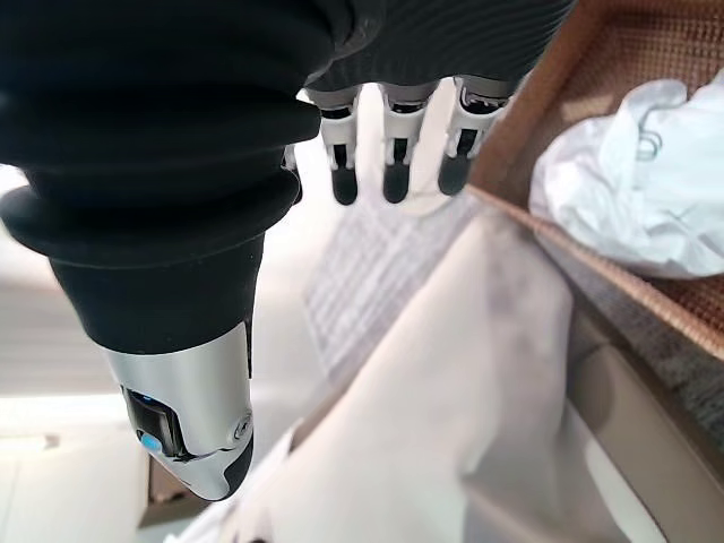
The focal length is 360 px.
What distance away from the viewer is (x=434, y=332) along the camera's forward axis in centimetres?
37.2

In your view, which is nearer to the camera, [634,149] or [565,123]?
[634,149]

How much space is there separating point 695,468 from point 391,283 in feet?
2.242

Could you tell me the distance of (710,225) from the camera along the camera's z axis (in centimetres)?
30.9

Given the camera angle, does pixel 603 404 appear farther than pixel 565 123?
No

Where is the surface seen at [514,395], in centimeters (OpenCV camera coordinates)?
(14.7, 9.5, 31.3)

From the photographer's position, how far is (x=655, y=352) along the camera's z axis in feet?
1.465

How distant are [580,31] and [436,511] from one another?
562 mm

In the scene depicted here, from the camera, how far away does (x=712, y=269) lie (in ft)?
1.054

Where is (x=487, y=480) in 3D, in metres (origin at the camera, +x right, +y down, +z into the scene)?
(0.107, 0.148, 0.273)

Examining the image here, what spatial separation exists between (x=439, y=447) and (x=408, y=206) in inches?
27.40

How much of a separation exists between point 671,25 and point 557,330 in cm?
36.8

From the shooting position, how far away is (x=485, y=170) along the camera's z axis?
20.03 inches

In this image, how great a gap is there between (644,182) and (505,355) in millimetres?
203

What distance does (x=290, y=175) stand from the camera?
2.64 inches

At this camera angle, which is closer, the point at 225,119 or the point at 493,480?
the point at 225,119

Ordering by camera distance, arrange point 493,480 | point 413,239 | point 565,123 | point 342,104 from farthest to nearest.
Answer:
point 413,239 > point 565,123 > point 493,480 > point 342,104

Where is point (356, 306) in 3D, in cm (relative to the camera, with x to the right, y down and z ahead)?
(2.9, 5.4, 103.8)

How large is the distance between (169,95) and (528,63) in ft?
0.319

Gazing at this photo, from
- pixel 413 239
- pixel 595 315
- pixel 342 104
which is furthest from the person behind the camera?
pixel 413 239

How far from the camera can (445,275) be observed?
0.427 metres

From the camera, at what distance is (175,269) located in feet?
0.186

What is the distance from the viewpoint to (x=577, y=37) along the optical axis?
1.448 feet
